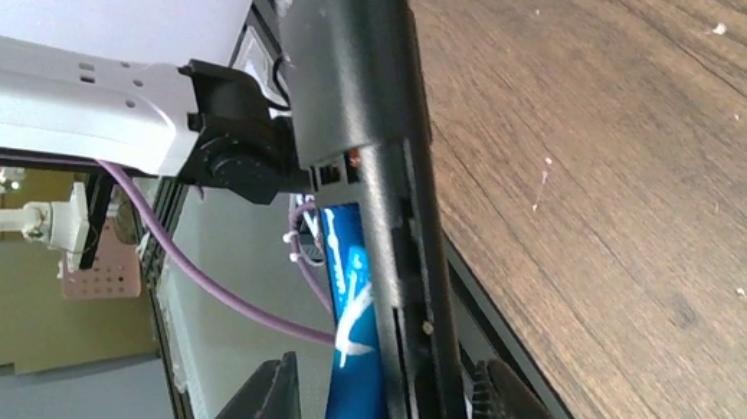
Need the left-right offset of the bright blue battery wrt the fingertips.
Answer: Left by 0.008 metres
